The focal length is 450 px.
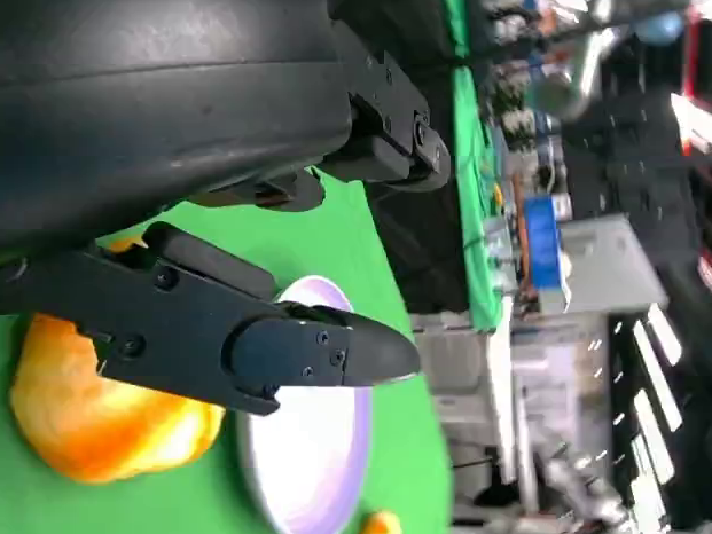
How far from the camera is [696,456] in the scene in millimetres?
4923

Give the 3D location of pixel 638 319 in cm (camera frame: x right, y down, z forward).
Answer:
(379.1, 70.5, 598.3)

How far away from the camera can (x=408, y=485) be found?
597 millimetres

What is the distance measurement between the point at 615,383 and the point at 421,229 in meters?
6.098

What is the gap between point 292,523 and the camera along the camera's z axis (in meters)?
0.313

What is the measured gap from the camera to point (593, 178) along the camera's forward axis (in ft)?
7.669

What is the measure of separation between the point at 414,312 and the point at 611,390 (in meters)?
5.889

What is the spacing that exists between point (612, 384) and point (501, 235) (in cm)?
595.8

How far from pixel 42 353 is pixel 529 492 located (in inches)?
119.99

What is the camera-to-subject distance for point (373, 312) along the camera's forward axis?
0.551m

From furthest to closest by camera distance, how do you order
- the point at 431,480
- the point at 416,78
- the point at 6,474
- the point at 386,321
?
the point at 416,78
the point at 431,480
the point at 386,321
the point at 6,474

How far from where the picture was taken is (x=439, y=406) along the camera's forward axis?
4.974 feet

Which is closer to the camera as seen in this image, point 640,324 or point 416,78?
point 416,78

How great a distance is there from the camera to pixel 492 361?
1.401m

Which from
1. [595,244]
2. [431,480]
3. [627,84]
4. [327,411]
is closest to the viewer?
[327,411]

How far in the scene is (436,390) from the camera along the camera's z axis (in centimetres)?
153.2

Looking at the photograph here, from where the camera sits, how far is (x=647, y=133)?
88.03 inches

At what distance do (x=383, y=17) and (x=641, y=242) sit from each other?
2.012 meters

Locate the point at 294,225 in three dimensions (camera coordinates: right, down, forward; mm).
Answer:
(-53, -36, 388)

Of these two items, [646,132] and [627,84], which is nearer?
[646,132]

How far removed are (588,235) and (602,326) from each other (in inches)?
203.27

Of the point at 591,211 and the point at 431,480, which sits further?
the point at 591,211

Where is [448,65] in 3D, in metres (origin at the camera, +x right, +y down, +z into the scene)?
(0.158, -0.344, 0.765)
